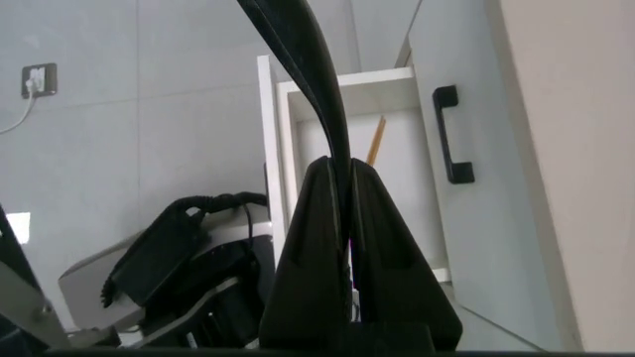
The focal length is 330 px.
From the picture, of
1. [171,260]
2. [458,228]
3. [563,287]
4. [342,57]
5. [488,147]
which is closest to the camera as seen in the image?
[563,287]

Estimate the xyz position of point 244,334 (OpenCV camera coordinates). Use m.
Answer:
(-0.174, 0.385, 0.783)

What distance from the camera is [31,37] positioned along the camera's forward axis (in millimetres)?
1184

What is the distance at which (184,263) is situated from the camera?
738 millimetres

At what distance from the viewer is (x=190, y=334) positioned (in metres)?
0.726

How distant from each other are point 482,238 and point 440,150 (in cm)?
11.9

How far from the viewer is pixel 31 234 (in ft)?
3.527

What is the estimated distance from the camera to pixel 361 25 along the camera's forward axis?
0.779m

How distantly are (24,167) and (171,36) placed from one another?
2.216ft

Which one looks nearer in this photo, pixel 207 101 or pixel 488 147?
pixel 488 147

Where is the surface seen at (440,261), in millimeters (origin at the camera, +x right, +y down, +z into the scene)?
(219, 152, 574)

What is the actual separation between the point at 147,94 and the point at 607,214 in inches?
47.54

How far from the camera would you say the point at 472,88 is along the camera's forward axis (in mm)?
280

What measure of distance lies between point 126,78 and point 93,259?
0.648 m

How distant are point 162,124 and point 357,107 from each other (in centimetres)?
77.5

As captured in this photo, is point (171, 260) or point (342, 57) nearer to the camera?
point (171, 260)

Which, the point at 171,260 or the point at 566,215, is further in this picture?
the point at 171,260

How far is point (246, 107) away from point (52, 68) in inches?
28.60

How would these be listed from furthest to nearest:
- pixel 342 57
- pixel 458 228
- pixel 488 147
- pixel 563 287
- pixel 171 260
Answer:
pixel 342 57, pixel 171 260, pixel 458 228, pixel 488 147, pixel 563 287

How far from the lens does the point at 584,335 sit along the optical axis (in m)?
0.196

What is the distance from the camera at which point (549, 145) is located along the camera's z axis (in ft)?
0.716

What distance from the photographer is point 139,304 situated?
0.723m

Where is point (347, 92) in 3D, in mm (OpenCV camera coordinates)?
(50, -133, 520)
